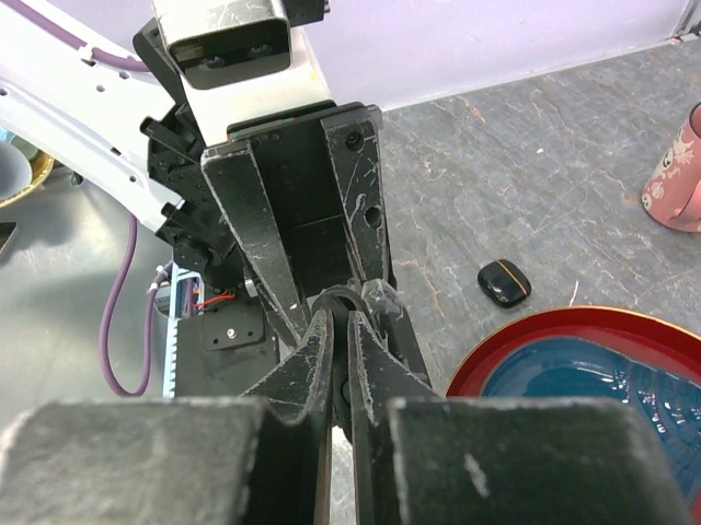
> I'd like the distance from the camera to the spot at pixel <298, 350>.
10.7 cm
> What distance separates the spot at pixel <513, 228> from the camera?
50.9 cm
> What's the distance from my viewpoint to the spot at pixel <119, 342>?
50.1 cm
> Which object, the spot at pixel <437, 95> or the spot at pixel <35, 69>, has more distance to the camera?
the spot at pixel <437, 95>
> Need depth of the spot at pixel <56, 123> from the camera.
34.6 cm
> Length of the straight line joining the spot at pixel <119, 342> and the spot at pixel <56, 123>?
26.1 cm
